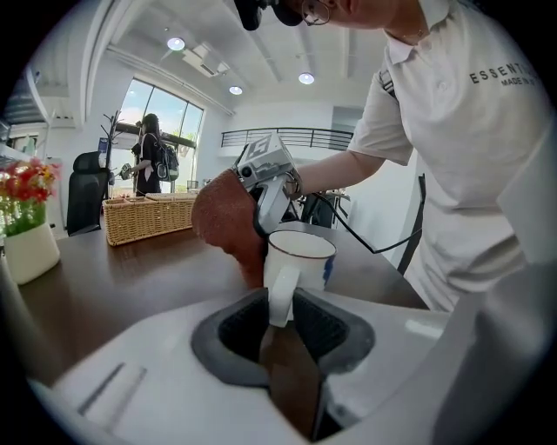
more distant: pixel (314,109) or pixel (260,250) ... Pixel (314,109)
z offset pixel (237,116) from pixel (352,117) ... 1.49 meters
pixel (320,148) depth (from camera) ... 4.49 meters
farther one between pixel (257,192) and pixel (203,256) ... Pixel (203,256)
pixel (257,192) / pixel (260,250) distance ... 0.09 meters
